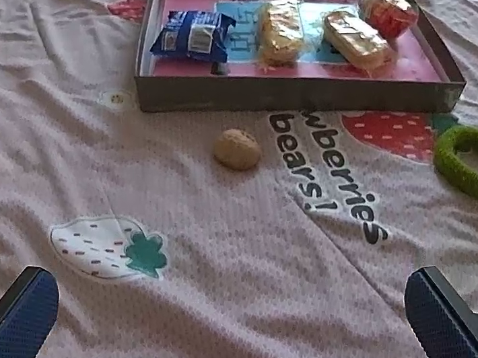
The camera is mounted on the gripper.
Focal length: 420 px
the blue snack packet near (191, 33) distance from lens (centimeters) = 37.7
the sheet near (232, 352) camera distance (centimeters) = 21.4
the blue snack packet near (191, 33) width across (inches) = 2.5
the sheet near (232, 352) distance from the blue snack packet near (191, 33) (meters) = 0.278
